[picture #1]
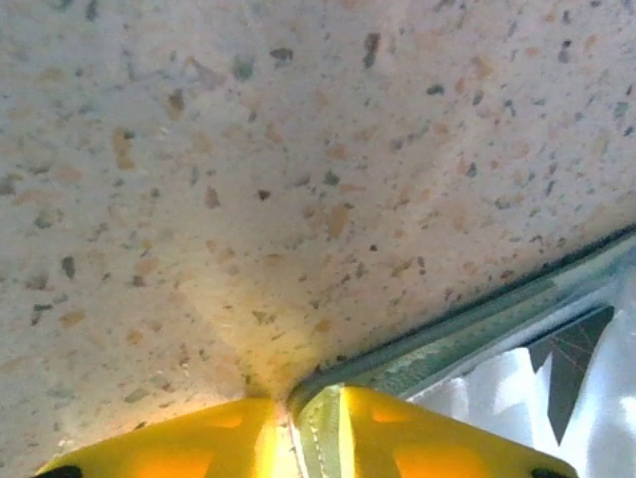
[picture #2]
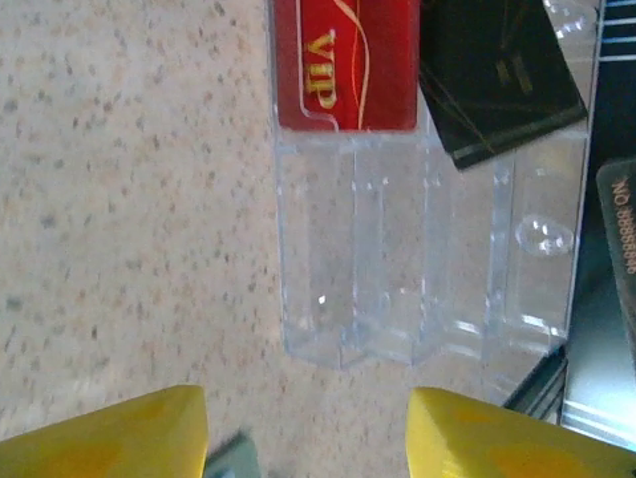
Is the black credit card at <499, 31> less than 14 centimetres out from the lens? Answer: no
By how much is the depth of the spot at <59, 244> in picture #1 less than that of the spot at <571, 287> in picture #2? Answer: 58.1 centimetres
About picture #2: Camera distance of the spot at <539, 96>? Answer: 19.8 centimetres
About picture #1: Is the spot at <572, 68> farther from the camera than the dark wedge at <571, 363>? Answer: no
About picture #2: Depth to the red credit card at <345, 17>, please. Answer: 19.5 centimetres
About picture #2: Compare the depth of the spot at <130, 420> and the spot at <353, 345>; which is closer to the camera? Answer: the spot at <130, 420>
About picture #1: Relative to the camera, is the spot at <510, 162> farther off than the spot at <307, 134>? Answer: yes
